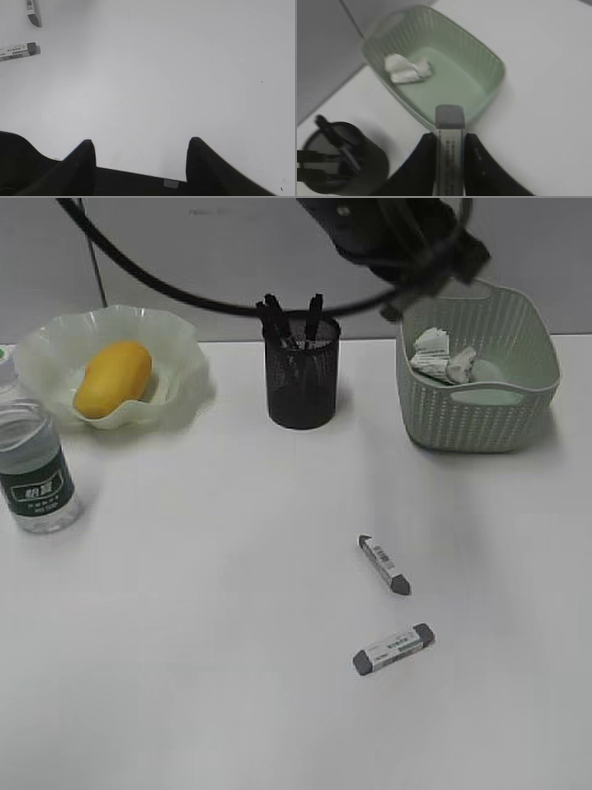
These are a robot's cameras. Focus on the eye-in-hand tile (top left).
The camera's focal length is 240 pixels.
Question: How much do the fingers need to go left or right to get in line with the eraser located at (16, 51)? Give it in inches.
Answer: 6.7 inches left

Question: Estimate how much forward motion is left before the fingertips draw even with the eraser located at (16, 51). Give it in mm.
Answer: 240 millimeters

